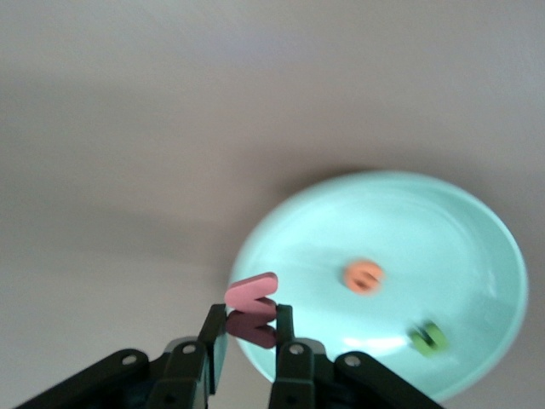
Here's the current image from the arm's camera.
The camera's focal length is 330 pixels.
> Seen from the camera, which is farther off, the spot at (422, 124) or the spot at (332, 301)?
The spot at (332, 301)
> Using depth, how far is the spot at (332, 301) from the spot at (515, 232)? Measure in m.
Approximately 0.139 m
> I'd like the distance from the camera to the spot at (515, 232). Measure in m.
Approximately 0.231 m
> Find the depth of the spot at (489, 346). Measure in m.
Approximately 0.240 m
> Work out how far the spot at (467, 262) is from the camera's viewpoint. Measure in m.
Approximately 0.233 m
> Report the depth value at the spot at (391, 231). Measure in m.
Approximately 0.229 m
